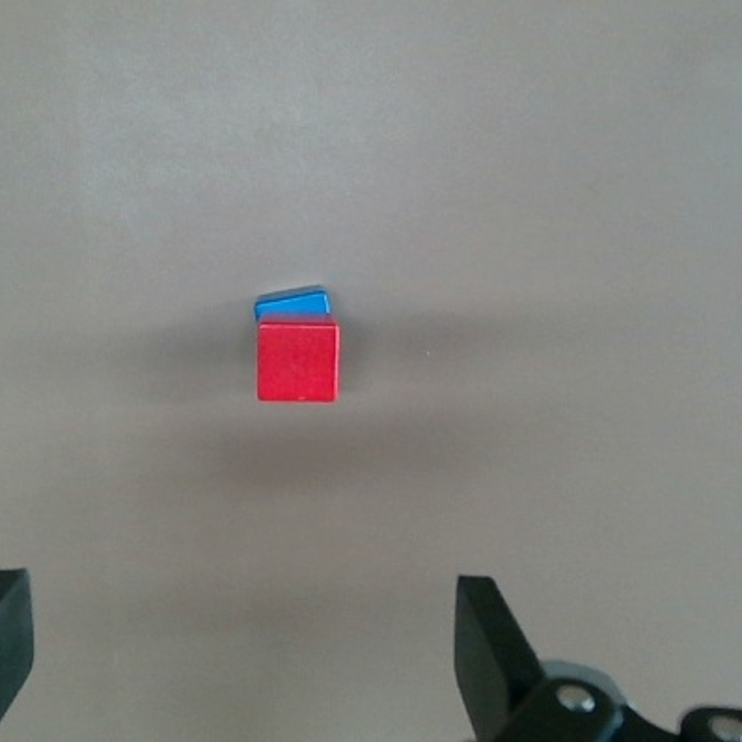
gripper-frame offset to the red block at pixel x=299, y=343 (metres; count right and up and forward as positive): [0.014, 0.018, 0.280]
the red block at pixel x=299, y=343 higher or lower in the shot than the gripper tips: higher
